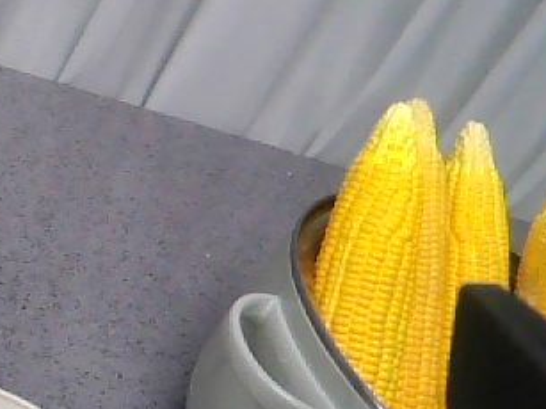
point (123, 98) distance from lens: 30.5 in.
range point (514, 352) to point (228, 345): 10.5 in.
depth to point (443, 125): 35.9 in.
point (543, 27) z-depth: 33.7 in.
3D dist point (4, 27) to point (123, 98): 4.9 in.
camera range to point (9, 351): 18.5 in.
